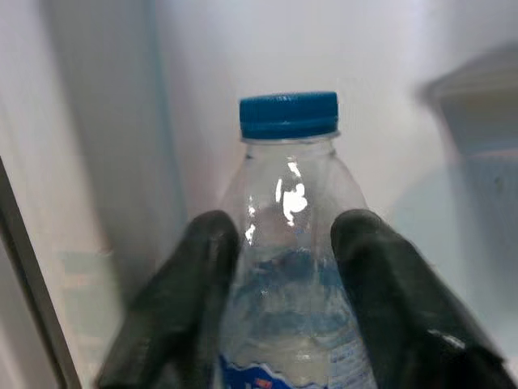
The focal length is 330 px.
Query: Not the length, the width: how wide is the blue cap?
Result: 1.2 cm
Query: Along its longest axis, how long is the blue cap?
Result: 2.9 cm
